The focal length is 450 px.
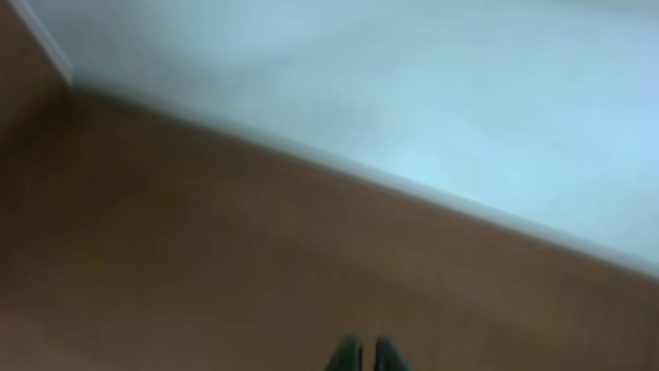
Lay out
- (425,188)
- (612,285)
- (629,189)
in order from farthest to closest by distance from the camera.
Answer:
(425,188)
(612,285)
(629,189)

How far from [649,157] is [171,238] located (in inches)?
26.00

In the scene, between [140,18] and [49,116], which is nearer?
[140,18]

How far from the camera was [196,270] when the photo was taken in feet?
2.230

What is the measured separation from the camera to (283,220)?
0.719 meters

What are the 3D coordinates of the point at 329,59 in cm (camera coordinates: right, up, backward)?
(0.1, 16.7, -60.1)

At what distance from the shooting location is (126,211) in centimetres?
76.1

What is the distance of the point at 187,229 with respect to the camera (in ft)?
2.383

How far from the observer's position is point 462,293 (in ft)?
2.004

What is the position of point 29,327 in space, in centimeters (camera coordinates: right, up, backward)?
(-41.0, -19.5, -65.1)

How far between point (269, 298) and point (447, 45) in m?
0.407

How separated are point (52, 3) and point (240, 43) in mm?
405

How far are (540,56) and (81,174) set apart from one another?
75.9 centimetres

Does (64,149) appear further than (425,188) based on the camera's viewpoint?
Yes

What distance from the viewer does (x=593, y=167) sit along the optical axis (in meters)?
0.519

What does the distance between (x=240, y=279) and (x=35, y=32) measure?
2.191ft

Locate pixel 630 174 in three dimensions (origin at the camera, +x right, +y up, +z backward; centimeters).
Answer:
(35.5, 1.3, -49.9)

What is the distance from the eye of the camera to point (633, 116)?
1.458ft

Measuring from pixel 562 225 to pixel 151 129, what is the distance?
73.3 centimetres

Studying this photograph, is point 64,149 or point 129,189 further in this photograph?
point 64,149

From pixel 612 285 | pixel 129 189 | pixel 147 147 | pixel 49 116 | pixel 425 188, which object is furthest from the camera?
pixel 49 116

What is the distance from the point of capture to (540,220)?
637 mm

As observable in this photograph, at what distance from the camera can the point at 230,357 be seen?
1.944ft
